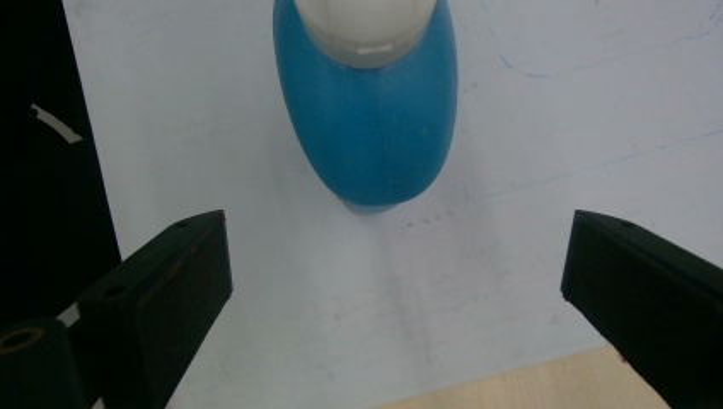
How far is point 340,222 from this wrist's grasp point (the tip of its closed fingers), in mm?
154

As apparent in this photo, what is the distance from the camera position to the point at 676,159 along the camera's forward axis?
265mm

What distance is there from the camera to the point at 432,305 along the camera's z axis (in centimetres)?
26.1

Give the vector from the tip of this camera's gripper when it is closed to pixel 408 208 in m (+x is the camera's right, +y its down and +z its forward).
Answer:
(0.025, -0.003, 0.152)

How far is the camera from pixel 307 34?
0.300 ft

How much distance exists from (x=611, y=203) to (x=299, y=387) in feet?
0.844

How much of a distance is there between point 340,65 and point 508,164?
20.7 cm

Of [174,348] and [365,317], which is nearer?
[174,348]

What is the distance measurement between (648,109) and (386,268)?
22.3 centimetres

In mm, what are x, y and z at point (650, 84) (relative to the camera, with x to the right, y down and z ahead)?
(211, -87, 268)

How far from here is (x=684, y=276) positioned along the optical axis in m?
0.065

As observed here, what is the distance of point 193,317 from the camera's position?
78 millimetres

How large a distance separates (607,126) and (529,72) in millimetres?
69

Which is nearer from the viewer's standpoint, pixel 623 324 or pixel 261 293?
pixel 623 324

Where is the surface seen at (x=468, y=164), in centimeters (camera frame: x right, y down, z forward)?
(7.7, -2.8, 26.6)

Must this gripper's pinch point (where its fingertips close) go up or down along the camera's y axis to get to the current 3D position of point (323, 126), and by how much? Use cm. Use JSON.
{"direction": "up", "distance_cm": 2.8}

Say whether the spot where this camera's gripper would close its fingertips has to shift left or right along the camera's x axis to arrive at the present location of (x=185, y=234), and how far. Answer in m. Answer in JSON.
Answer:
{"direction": "left", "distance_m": 0.048}

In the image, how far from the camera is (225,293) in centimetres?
9.3

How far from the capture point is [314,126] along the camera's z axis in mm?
104

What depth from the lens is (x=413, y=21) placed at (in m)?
0.080

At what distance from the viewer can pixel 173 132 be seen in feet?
0.878

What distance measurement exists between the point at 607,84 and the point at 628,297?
25.3cm

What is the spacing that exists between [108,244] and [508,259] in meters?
0.397

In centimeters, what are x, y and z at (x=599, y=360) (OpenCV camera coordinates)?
(16.9, 11.1, 26.0)

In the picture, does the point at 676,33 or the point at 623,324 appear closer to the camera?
the point at 623,324
